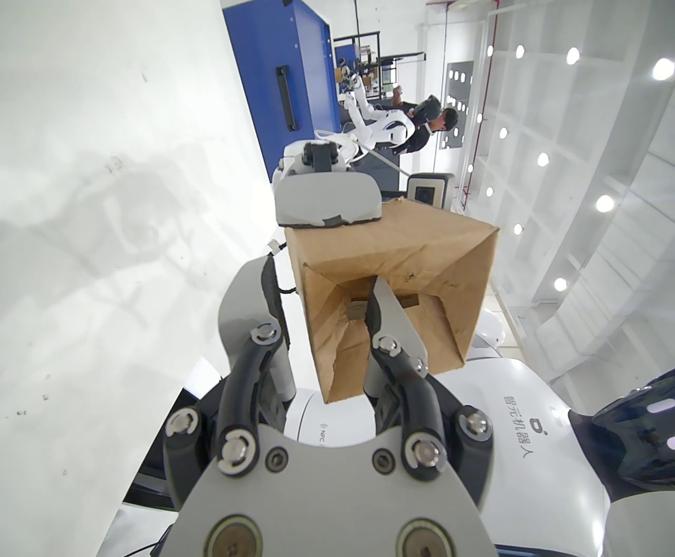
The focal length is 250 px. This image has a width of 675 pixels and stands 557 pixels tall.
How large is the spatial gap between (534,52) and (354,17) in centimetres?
376.0

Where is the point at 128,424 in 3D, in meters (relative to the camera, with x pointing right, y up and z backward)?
(-0.234, -0.163, -0.280)

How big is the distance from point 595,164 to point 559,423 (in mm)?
5953

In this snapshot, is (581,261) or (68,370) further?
(581,261)

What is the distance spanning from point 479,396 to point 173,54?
2.214ft

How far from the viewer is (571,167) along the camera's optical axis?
4359 millimetres

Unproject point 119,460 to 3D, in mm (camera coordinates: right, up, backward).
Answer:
(-237, -198, -265)

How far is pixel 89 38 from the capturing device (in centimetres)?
23.2

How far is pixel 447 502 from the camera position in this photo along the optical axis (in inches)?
1.99

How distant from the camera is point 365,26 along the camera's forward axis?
5.24 metres

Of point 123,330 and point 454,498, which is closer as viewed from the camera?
point 454,498

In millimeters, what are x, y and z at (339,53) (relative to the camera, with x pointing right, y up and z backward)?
(105, 2301, -2396)

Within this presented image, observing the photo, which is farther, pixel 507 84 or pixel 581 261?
pixel 507 84

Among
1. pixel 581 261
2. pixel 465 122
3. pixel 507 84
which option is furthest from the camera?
pixel 465 122

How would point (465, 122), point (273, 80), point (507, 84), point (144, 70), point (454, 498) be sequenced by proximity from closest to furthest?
point (454, 498), point (144, 70), point (273, 80), point (507, 84), point (465, 122)

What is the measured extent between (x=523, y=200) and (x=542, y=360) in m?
3.44

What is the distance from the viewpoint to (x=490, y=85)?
5.86 meters

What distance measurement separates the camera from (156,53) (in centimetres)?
31.8

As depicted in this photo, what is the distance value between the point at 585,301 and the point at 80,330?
5.93m

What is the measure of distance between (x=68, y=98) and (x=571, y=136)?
6682 mm

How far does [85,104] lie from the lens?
0.776 ft

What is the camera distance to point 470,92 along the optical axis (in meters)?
6.12

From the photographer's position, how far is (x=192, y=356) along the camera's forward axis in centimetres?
38.7
